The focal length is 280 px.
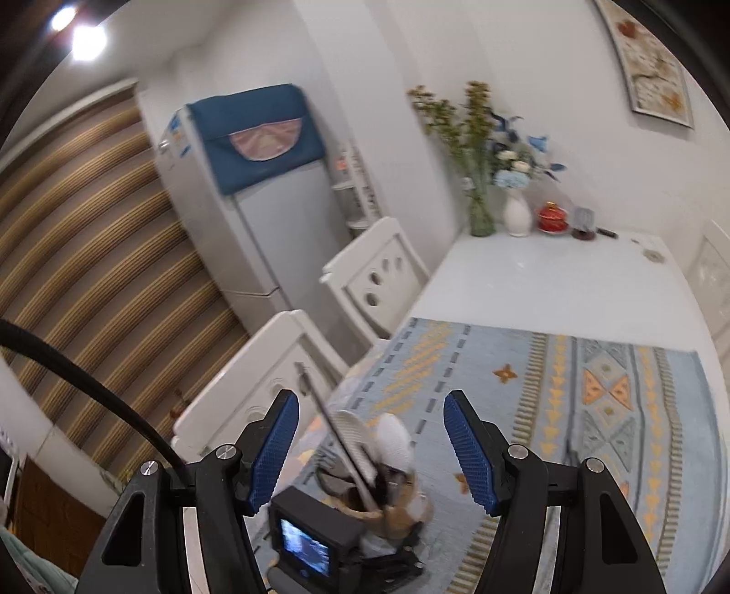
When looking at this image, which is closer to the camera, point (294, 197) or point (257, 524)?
point (257, 524)

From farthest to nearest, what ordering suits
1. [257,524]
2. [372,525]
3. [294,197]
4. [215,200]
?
[294,197] → [215,200] → [257,524] → [372,525]

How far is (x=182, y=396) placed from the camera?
4.232 feet

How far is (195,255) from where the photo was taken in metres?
1.304

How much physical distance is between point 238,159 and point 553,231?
3.598 feet

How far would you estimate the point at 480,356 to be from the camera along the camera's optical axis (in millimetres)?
495

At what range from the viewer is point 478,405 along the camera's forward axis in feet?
1.352

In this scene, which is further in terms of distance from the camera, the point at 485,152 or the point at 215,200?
the point at 215,200

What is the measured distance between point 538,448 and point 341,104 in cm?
105.0

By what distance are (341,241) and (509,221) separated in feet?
2.462

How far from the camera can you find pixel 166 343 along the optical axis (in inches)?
47.99

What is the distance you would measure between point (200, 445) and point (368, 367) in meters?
0.361

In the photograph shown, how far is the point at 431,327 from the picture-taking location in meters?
0.606

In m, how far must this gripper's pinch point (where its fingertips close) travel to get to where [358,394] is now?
0.391

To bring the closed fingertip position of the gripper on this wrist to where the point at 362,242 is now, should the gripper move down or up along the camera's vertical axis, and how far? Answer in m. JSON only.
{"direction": "up", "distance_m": 0.252}

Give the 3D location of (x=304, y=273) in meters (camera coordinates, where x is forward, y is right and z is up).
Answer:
(1.136, -0.257, 0.209)

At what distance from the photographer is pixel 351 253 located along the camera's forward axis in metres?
0.693

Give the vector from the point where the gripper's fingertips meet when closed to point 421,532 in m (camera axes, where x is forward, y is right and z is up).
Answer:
(0.155, 0.070, -0.232)

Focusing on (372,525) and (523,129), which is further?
(523,129)

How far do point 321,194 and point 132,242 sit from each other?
1011 mm

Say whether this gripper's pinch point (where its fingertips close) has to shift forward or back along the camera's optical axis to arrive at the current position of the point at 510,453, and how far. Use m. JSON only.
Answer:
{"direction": "back", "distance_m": 0.050}

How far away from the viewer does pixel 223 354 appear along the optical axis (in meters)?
1.489

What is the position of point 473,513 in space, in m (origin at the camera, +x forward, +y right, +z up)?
(0.281, 0.137, -0.243)

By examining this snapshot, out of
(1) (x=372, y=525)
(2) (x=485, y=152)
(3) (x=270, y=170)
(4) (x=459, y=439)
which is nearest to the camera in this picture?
(4) (x=459, y=439)

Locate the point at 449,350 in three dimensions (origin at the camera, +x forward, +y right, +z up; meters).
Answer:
(0.537, 0.164, -0.052)

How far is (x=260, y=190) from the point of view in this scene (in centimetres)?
91.3

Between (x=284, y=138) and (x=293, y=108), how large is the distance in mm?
162
